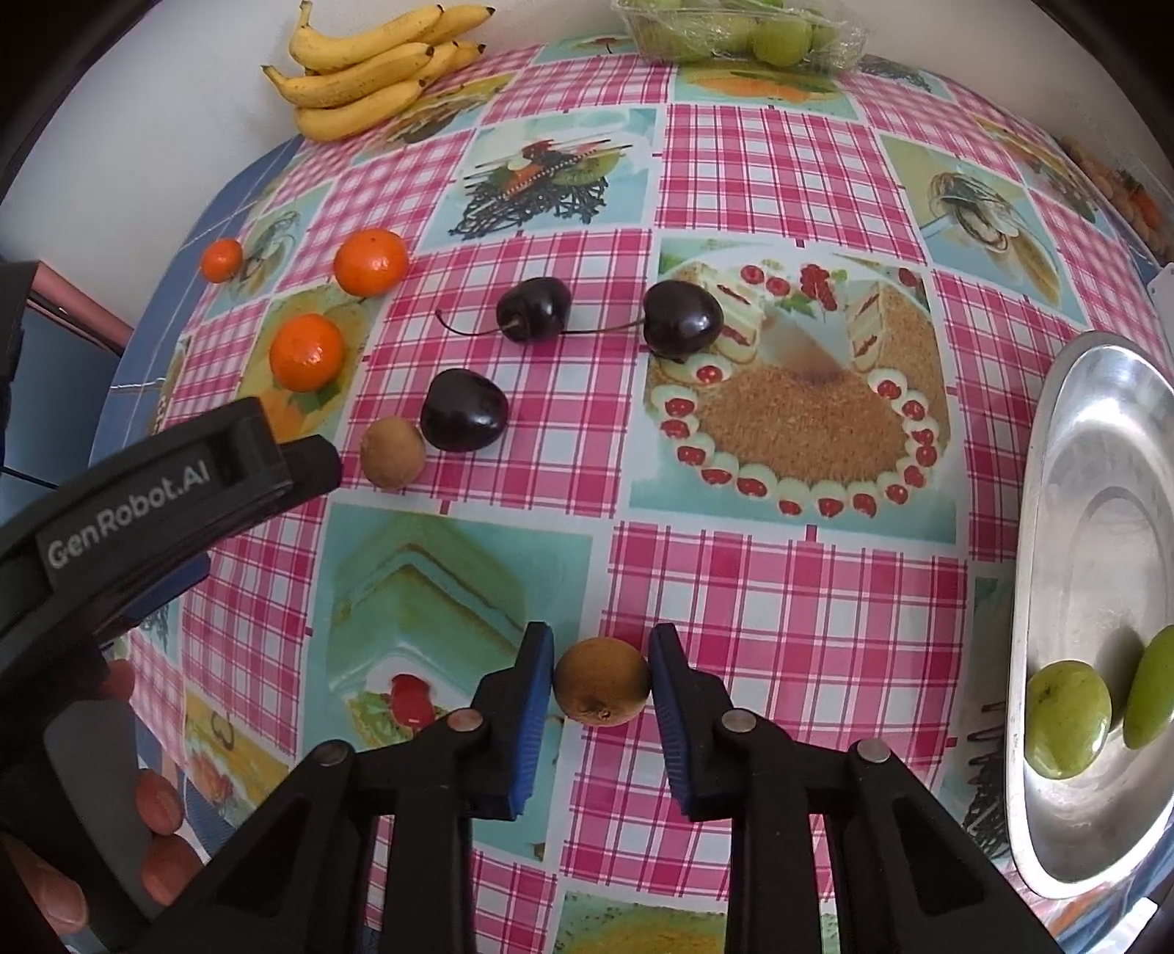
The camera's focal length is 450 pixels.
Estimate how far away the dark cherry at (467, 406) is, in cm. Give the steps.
Actual size: about 2.7 cm
Edge pixels: (452, 451), (478, 374)
Size in pixels = sqrt((478 - 452)^2 + (451 - 374)^2) = 81 px
Distance = focal length * actual size / size in pixels = 450 * 2.7 / 81 = 15.0 cm
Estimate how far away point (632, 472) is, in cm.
14.2
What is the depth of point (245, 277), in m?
0.239
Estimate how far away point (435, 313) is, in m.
0.175
